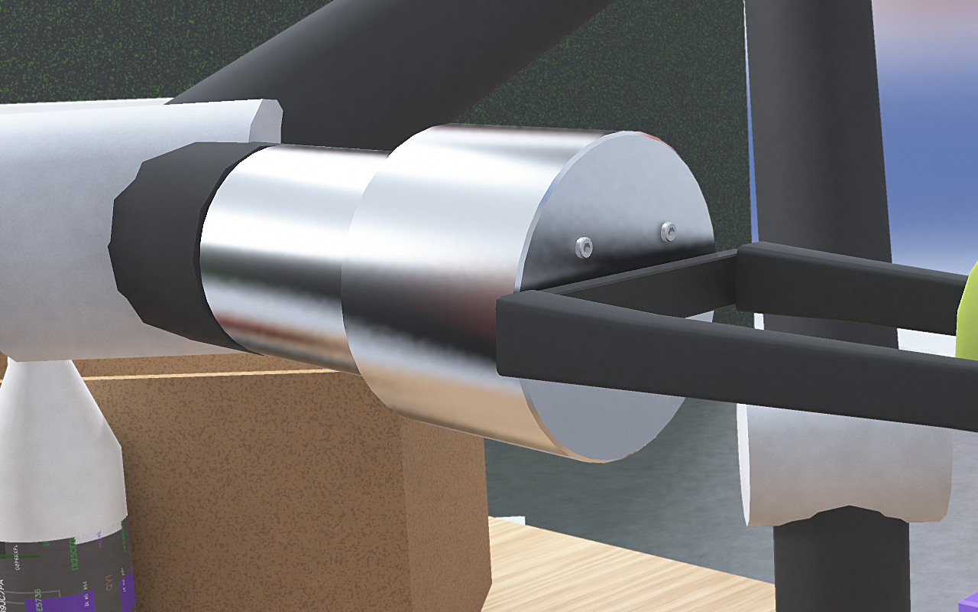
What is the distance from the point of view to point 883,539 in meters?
0.685

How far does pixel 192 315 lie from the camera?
0.434 m

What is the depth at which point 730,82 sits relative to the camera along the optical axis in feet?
19.038

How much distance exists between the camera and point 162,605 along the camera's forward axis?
32.41 inches

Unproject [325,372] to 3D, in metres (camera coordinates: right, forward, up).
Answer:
(-0.089, 0.792, -0.036)

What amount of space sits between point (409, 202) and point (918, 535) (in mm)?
3446

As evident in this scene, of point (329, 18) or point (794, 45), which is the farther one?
point (794, 45)

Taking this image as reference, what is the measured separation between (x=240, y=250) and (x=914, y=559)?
10.586 ft

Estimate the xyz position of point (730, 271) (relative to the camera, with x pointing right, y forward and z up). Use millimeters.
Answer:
(63, 379, 9)

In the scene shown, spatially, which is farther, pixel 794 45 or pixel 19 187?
pixel 794 45

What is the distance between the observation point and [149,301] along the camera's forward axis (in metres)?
0.446

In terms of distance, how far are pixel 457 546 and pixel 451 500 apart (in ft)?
0.115

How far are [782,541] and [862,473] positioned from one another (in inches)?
2.33

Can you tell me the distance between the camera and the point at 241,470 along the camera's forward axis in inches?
31.72

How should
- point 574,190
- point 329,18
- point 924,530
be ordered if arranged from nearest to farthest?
point 574,190 < point 329,18 < point 924,530

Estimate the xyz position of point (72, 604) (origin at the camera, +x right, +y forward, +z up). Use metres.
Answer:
(-0.216, 0.754, -0.155)

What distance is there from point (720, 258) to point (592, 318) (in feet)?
0.288

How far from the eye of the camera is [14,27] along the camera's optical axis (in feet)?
12.176

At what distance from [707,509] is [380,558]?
3.195 meters

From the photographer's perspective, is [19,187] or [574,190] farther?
[19,187]

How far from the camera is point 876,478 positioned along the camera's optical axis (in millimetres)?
669

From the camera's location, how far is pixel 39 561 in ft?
2.452

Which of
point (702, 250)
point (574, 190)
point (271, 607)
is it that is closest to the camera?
point (574, 190)
